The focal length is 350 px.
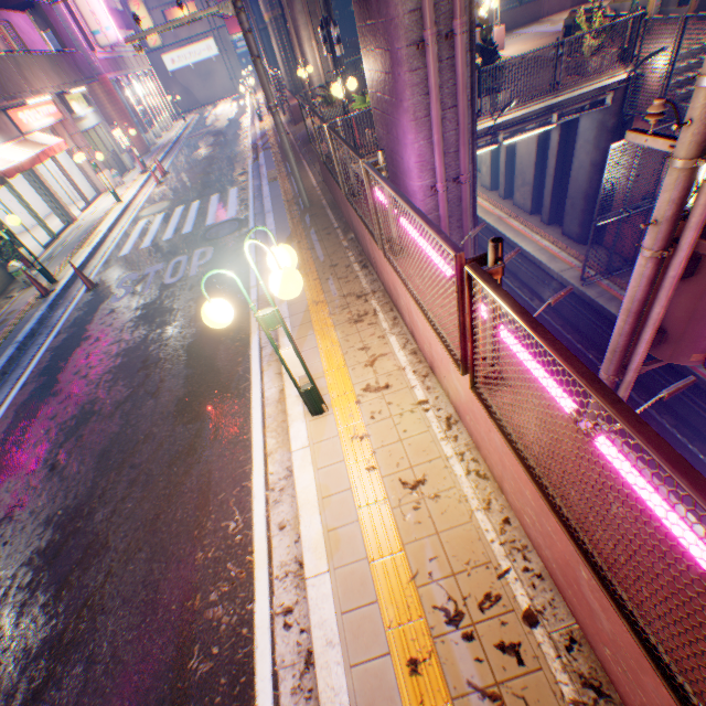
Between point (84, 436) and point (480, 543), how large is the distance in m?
6.05

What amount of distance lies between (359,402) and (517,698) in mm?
2914

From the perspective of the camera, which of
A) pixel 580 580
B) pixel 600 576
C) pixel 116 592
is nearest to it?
pixel 600 576

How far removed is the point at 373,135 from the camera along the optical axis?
10.5 meters

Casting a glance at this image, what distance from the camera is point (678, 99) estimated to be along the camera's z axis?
1044cm

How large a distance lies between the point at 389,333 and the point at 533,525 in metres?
3.14

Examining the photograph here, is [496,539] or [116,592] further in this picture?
[116,592]

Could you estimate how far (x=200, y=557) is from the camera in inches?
150

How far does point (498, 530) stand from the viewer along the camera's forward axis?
3096mm

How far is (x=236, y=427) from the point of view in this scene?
5.01 meters

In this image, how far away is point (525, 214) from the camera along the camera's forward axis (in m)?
18.3

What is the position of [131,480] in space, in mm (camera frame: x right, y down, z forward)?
(-3013, 1736, 4809)

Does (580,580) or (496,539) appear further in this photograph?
(496,539)

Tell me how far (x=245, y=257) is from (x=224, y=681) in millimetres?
8129

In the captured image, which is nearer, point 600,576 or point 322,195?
point 600,576

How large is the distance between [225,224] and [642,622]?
12.2m

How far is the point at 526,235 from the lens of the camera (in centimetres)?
1692

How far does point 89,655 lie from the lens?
3410 mm

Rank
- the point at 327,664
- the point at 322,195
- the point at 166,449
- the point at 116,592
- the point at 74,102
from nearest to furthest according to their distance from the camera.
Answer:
the point at 327,664 < the point at 116,592 < the point at 166,449 < the point at 322,195 < the point at 74,102

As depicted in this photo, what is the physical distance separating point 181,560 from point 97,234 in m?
14.0

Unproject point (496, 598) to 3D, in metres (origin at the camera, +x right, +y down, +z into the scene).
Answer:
(1.13, 1.93, 2.78)

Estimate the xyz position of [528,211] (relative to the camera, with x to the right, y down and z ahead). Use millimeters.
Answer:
(8964, -7222, 17984)

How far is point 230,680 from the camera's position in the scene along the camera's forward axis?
301 centimetres
